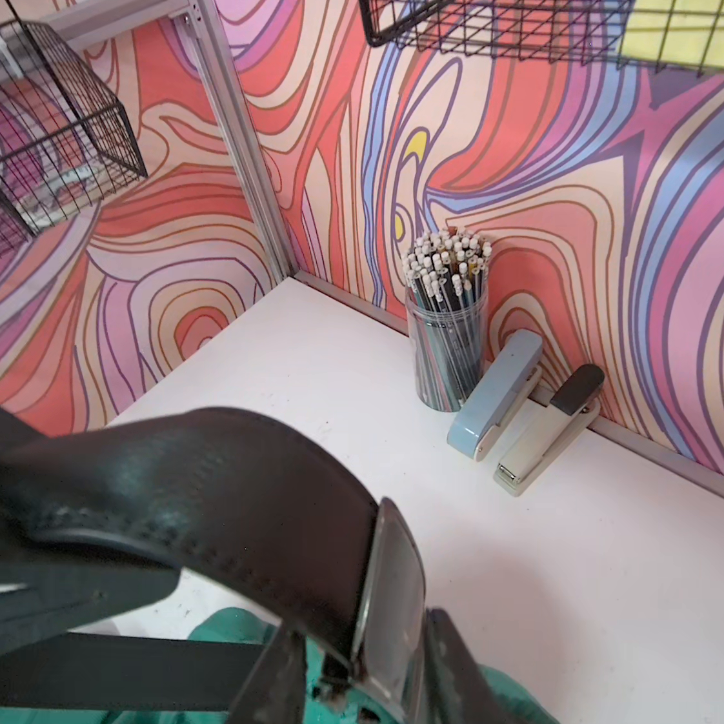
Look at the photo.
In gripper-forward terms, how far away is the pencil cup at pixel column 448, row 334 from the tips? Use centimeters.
Looks like 36.0cm.

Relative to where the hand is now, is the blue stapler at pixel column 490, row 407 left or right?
Right, that's it.

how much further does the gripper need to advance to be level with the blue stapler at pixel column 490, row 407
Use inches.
About 13.7in along the axis.

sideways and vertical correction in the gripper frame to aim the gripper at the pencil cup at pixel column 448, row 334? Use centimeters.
Move the gripper 7.8cm to the right and 6.7cm down.

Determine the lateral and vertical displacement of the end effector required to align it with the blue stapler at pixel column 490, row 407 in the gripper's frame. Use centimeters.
Go 12.8cm to the right and 14.0cm down.

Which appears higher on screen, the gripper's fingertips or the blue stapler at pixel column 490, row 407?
In the image, the blue stapler at pixel column 490, row 407 appears higher than the gripper's fingertips.

